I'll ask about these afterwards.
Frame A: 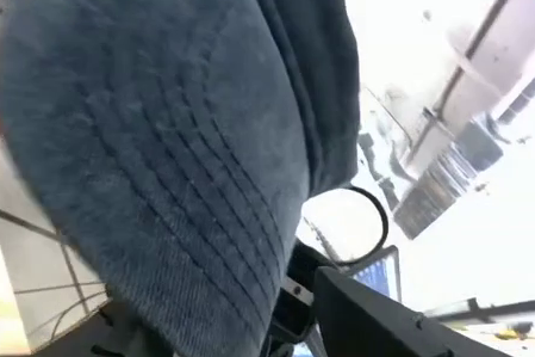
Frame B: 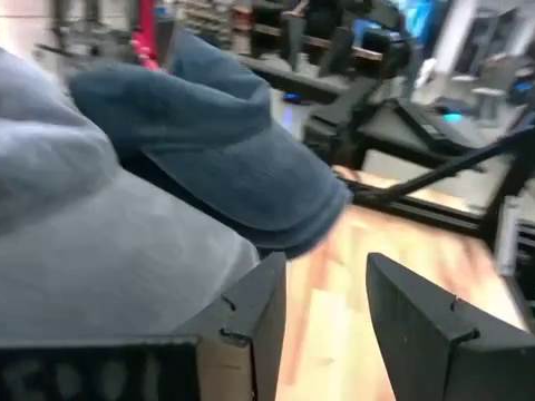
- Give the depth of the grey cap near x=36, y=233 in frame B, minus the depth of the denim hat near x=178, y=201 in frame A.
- 7.0 cm
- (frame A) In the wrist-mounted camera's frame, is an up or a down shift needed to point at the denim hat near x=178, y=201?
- up
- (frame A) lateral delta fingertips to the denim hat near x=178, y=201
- 1.8 cm left
